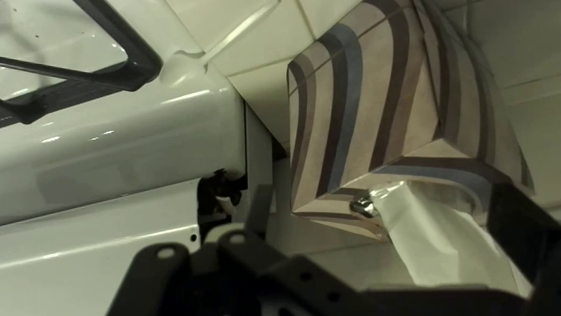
1. The surface at (541, 42): more than 50 cm from the lens or not?
A) Yes
B) No
B
2. Tell me the distance from the viewpoint to the surface at (394, 116).
A) 21 cm
B) 12 cm
A
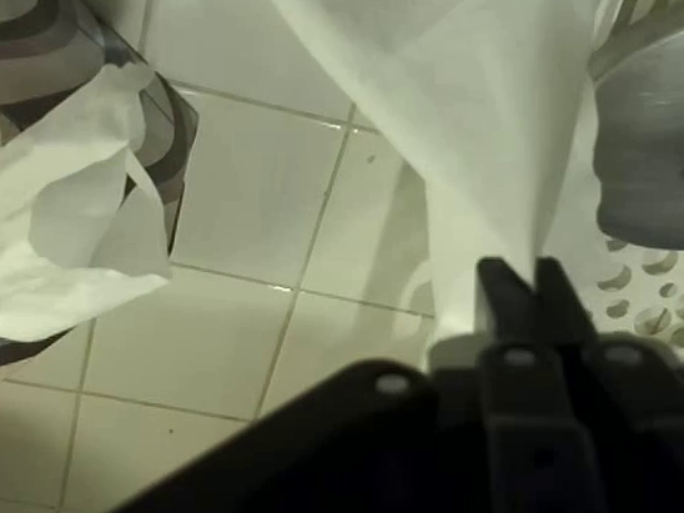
3. The counter located at (256, 196): more than 30 cm from the lens or not?
A) Yes
B) No
A
4. Tell me the distance from the viewpoint to the surface at (513, 43).
A) 24 cm
B) 12 cm
C) 34 cm
D) 17 cm
D
